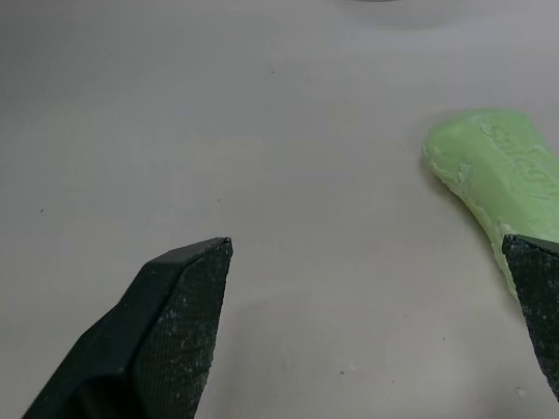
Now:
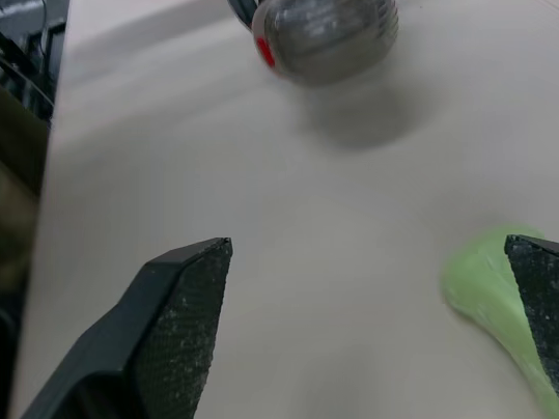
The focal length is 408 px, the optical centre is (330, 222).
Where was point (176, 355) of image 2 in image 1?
on the gripper
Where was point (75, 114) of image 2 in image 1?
out of view
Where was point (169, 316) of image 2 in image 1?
on the gripper
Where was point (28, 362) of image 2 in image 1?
out of view
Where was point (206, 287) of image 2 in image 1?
on the gripper
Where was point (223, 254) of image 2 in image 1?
on the gripper
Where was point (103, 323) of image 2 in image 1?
on the gripper
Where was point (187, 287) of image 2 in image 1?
on the gripper
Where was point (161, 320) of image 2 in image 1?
on the gripper
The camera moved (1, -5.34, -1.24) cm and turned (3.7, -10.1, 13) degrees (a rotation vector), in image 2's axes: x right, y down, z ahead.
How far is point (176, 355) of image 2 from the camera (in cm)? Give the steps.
In image 1: it moves with the camera, so can't triangulate
Depth: about 6.7 cm
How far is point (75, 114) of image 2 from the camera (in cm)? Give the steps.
In image 1: out of view, so can't triangulate
Depth: about 35.7 cm
